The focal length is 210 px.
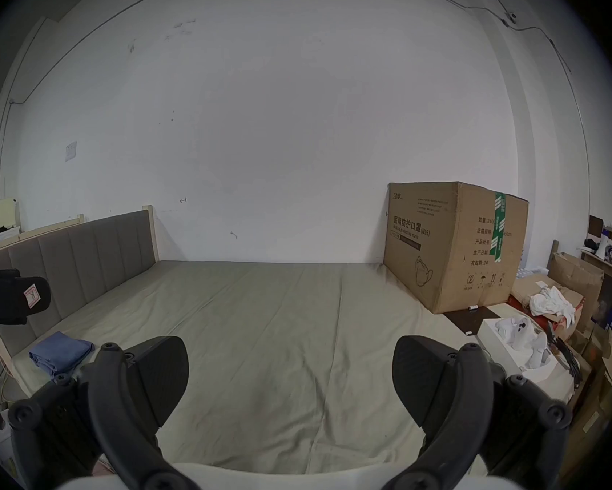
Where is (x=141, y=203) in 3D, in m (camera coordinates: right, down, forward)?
(-1.125, -0.292, 1.096)

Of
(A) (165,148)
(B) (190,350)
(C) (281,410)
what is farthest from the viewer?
(A) (165,148)

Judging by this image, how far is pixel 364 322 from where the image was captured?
2.153 ft

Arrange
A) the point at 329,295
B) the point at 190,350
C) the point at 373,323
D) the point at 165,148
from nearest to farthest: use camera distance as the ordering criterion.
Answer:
the point at 190,350 → the point at 373,323 → the point at 329,295 → the point at 165,148

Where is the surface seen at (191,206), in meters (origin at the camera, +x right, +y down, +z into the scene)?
(-0.702, -0.241, 1.130)

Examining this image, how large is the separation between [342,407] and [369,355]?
18.6 centimetres

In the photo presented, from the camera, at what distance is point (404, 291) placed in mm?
882

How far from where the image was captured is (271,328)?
0.611 m

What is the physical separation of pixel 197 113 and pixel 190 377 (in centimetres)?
134.2

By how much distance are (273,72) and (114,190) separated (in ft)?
4.588

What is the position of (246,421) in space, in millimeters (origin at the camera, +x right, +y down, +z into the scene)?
(-107, 348, 296)

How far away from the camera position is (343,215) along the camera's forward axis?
3.901ft

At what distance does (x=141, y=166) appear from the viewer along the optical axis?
1034 millimetres

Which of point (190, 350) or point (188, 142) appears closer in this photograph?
point (190, 350)

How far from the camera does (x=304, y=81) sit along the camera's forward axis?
970 mm

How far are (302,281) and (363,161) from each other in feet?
2.484

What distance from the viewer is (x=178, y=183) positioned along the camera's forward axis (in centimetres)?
108.7

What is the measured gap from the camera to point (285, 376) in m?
0.428

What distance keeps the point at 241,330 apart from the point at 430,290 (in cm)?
72.9

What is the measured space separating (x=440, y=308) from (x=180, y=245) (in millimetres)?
1459

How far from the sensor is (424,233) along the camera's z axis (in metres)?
0.804

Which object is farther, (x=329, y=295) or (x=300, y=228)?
(x=300, y=228)

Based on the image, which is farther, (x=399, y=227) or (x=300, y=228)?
(x=300, y=228)
